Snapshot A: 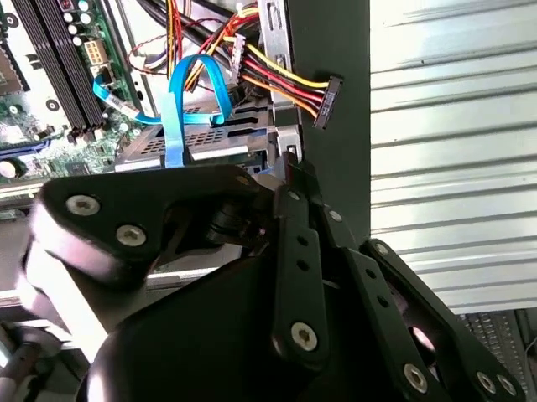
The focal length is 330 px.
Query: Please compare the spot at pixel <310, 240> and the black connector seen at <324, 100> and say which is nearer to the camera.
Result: The spot at pixel <310, 240>.
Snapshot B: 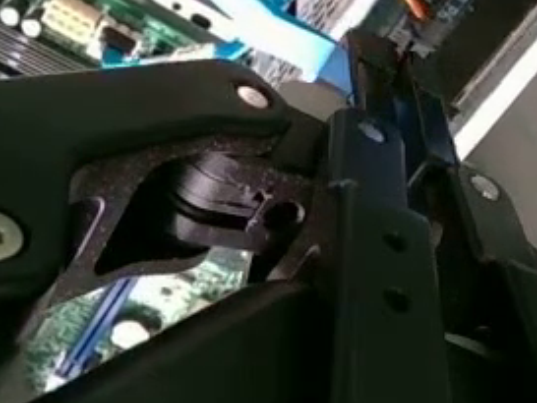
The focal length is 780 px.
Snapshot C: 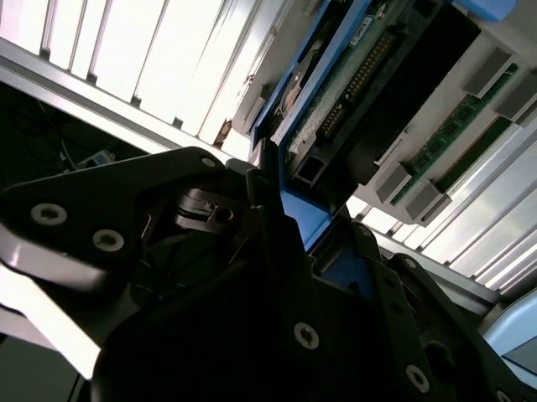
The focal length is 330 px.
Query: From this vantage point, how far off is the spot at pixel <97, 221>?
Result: 0.071 meters.
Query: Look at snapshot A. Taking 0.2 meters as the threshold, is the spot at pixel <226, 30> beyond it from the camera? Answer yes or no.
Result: Yes.
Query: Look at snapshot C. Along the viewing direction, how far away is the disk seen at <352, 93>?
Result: 0.121 meters.
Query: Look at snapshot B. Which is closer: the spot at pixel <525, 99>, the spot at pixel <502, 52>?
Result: The spot at pixel <502, 52>.
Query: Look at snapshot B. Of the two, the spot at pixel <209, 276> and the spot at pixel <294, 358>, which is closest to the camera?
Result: The spot at pixel <294, 358>.
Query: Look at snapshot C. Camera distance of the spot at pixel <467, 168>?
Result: 0.284 meters.
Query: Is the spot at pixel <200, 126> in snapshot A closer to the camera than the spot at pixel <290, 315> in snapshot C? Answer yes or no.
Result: No.
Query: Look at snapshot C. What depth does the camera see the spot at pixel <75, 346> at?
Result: 0.063 meters.
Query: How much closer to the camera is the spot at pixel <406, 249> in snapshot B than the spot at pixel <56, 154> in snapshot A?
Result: 0.263 meters.
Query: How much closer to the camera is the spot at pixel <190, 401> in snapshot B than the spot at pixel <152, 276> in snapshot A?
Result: 0.166 meters.
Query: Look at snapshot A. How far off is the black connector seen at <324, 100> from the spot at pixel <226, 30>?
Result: 0.128 meters.
